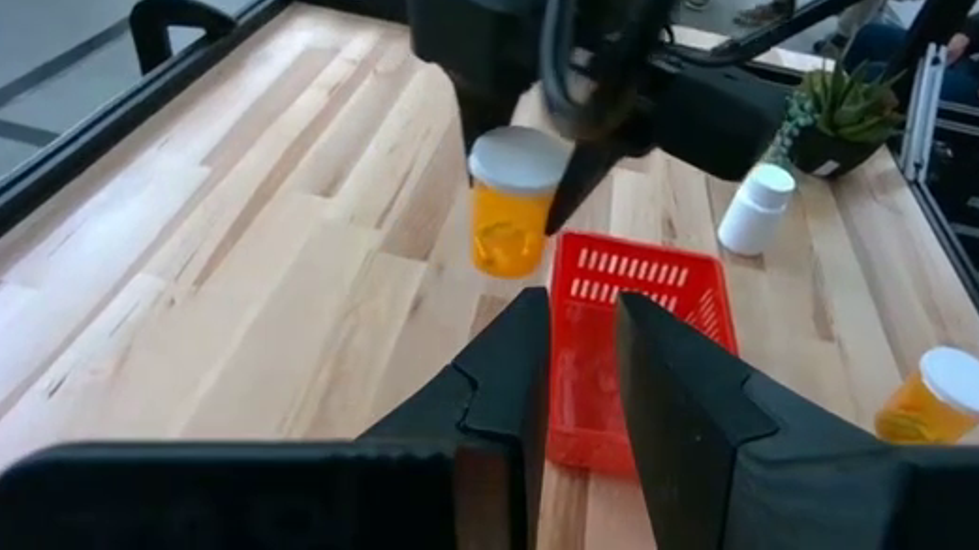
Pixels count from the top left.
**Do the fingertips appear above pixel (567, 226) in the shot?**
no

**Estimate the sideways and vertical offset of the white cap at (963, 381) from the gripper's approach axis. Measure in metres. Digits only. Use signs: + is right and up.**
[0.241, -0.157]

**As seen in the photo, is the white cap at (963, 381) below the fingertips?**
yes

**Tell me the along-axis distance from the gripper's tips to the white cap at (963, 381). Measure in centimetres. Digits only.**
20.5

